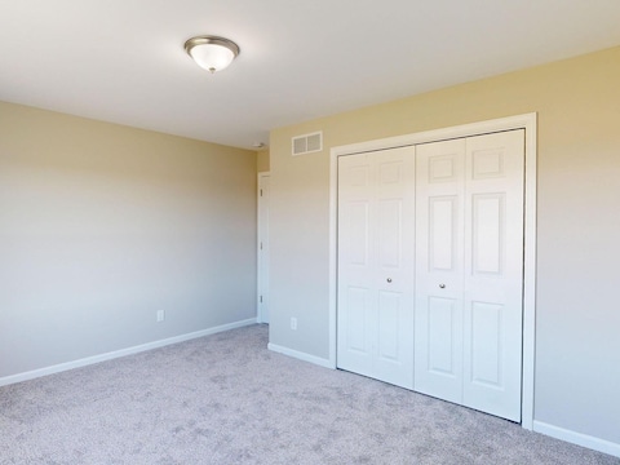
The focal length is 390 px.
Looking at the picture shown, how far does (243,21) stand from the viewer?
202 cm

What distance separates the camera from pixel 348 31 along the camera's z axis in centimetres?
217

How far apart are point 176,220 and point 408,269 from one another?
8.83 feet

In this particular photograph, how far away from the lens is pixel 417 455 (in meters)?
2.39

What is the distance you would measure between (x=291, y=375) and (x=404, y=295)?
4.18ft

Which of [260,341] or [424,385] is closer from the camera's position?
[424,385]

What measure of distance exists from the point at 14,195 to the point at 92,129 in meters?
0.96

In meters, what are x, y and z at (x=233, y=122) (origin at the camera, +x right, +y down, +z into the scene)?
(-0.80, -1.13, 3.91)

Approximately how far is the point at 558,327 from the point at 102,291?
3901mm

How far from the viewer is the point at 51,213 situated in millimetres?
3421

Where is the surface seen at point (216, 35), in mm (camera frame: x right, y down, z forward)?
(-536, -1117, 2158)

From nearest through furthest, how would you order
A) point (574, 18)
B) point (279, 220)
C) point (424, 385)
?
point (574, 18)
point (424, 385)
point (279, 220)

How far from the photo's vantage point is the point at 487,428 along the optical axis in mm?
2733

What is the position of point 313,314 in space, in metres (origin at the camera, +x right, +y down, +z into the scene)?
(0.02, 0.83, 3.95)

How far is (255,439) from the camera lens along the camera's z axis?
96.8 inches

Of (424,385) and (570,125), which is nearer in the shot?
(570,125)

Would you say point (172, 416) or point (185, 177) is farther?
point (185, 177)

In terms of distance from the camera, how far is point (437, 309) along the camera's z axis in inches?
125

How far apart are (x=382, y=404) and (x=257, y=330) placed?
2371mm

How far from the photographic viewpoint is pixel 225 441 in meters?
2.43

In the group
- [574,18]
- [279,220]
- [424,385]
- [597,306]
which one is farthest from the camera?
[279,220]

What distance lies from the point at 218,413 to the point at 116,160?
2719 millimetres

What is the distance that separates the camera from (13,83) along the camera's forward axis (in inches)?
107
